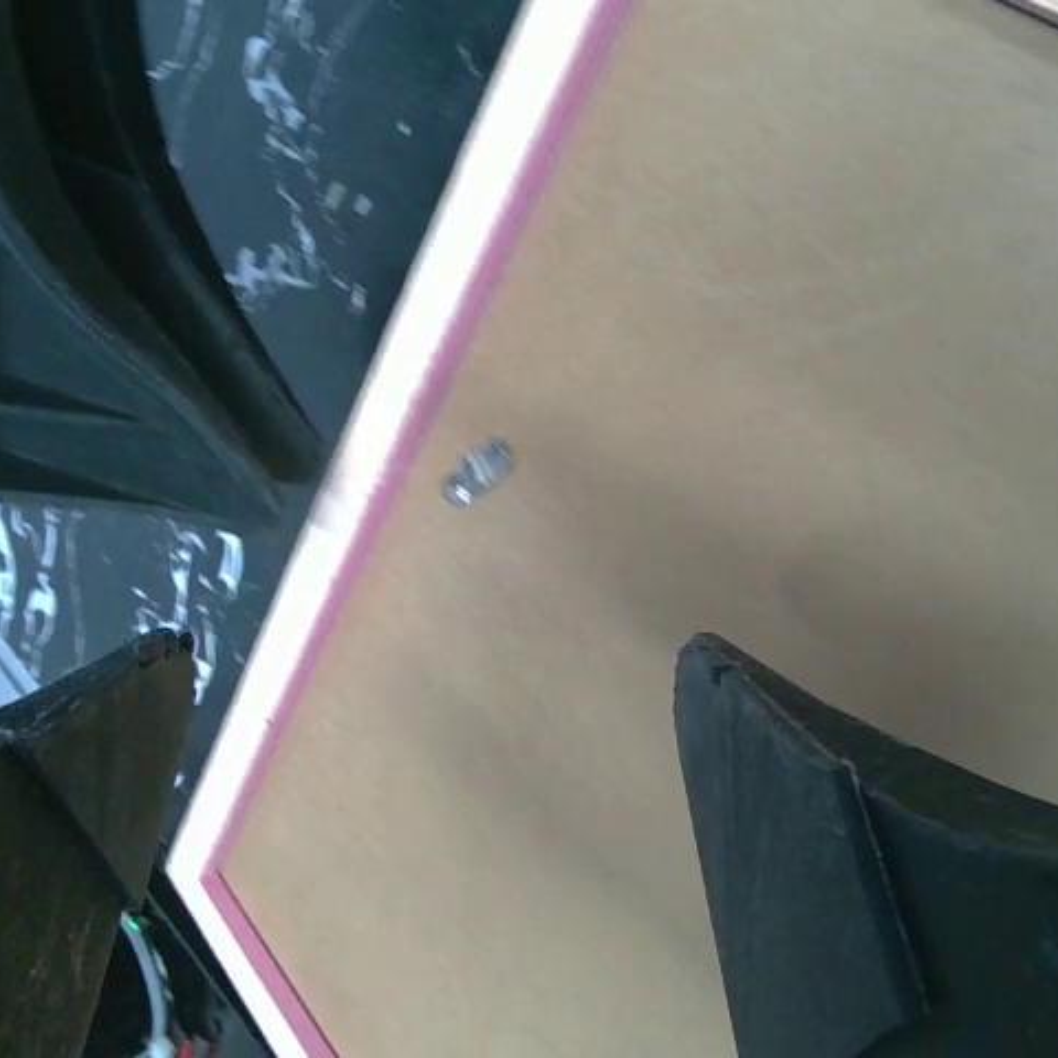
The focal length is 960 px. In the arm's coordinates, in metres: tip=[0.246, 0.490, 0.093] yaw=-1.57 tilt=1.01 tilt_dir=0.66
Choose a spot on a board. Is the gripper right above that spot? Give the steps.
Board: at (907, 441)
Spot straight below the gripper: (654, 590)
Offset right in the picture: about 0.050 m
Offset up in the picture: about 0.031 m
Picture right, in the arm's axes = (cos(yaw), sin(yaw)) = (cos(-1.57), sin(-1.57)) = (0.001, -1.000)
Picture up, in the arm's axes = (-sin(yaw), cos(yaw)) = (1.000, 0.001)
Move = offset right * picture right + offset up * picture up = 0.050 * (0.001, -1.000) + 0.031 * (1.000, 0.001) = (0.031, -0.050) m
New position = tip + move = (0.246, 0.490) + (0.031, -0.050) = (0.277, 0.440) m
Distance to move = sqrt(0.031^2 + (-0.050)^2) = 0.059 m
Lined up (within 0.02 m)? 0.059 >= 0.02, so no
